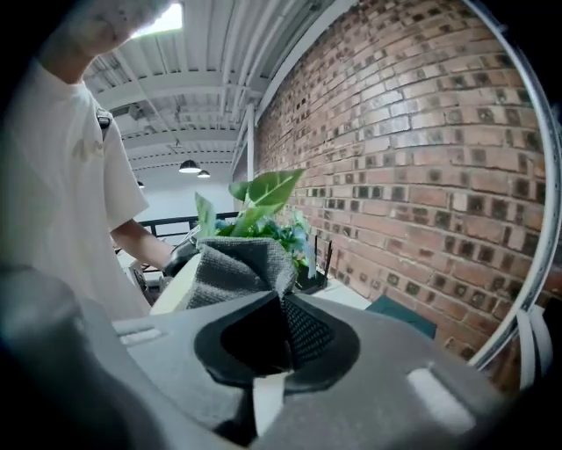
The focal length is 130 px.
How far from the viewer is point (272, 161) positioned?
131.0 cm

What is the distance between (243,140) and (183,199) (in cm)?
325.4

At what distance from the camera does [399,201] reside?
1.161 ft

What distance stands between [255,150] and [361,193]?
1838 mm

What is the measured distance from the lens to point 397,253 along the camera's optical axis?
1.216 feet

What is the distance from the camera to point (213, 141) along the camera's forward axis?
112.53 inches

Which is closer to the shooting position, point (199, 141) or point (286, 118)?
point (286, 118)

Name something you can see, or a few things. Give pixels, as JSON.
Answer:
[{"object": "bunched grey cloth", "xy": [239, 268]}]

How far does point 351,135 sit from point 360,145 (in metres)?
0.071

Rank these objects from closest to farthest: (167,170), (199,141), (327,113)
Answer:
(327,113), (199,141), (167,170)

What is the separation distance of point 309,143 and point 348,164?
13.72 inches

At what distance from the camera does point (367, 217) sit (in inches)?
18.71

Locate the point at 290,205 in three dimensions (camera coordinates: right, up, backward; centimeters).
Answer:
(6.1, 16.8, -106.0)

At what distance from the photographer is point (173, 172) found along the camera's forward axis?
12.416ft

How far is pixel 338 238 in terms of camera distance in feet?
2.067

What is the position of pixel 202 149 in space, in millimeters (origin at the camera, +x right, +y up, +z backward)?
(-2700, 2565, -3706)

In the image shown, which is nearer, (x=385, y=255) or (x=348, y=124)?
(x=385, y=255)

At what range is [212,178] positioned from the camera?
4.436 metres
